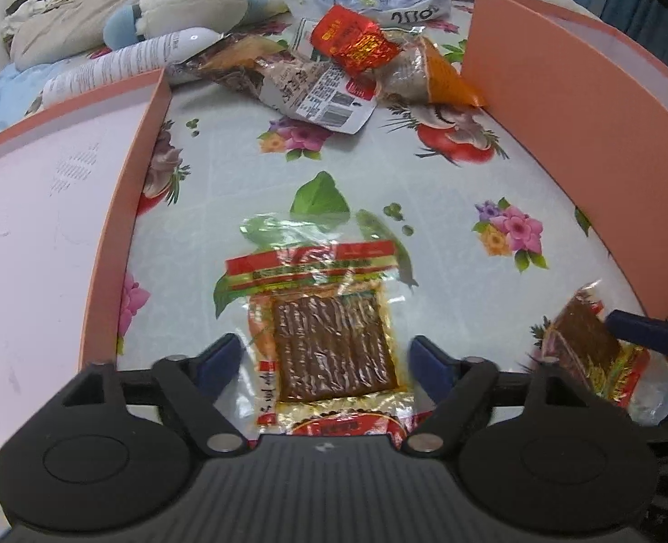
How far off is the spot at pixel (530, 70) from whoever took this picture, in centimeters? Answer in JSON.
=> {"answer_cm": 20.9}
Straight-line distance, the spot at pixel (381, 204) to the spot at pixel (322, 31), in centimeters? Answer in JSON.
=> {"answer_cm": 22.4}
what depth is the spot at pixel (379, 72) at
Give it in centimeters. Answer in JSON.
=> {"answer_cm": 26.7}
